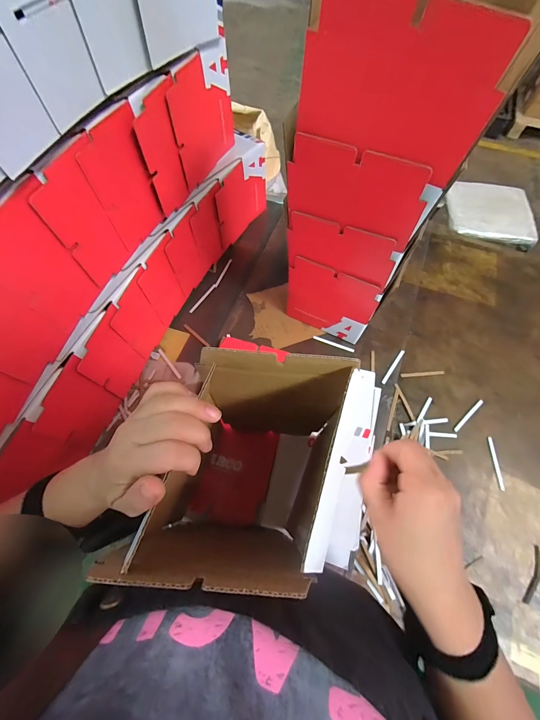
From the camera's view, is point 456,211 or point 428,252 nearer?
point 428,252

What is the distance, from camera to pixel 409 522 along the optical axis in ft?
0.70

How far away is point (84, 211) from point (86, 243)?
0.04 meters

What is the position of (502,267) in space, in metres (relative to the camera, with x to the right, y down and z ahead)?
(0.599, -0.240, 0.742)

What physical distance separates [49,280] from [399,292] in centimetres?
68.8

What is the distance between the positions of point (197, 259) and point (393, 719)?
682 mm

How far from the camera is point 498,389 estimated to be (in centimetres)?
60.1

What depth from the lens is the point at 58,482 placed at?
25.7cm

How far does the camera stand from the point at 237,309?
0.68 meters

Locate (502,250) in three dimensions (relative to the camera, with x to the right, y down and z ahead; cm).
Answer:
(61.3, -28.9, 76.0)

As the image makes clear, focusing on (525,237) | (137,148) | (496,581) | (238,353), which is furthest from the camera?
(525,237)

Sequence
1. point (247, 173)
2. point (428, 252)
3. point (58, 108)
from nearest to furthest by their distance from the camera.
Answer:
point (58, 108) → point (247, 173) → point (428, 252)

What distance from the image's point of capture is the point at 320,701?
0.516ft

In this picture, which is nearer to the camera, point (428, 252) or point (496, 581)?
point (496, 581)

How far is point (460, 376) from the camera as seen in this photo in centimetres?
61.6

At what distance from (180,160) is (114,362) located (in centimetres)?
37.4

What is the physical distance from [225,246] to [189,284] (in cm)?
14.9

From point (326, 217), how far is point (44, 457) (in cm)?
55.1

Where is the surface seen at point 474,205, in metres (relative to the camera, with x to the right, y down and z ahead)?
(0.770, -0.581, 1.083)

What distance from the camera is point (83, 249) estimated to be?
0.41 m

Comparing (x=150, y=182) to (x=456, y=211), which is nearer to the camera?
(x=150, y=182)

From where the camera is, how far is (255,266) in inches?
29.77

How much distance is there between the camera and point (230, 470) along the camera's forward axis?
52.2cm
